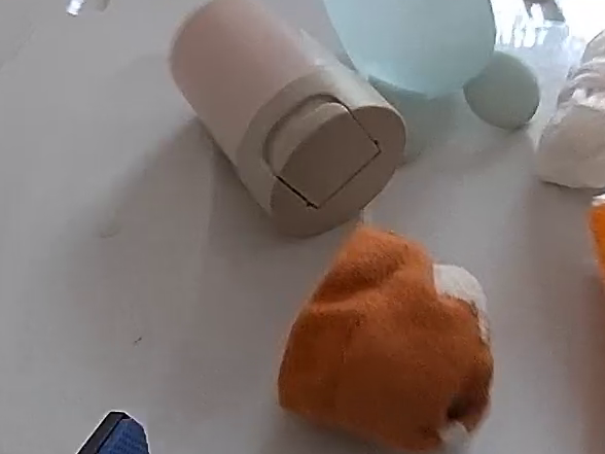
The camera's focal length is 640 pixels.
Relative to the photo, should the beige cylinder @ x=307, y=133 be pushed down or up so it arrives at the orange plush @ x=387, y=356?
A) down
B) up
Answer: A) down
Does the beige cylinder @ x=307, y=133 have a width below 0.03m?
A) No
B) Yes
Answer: A) No
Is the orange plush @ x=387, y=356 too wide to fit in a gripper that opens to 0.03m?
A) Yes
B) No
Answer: A) Yes
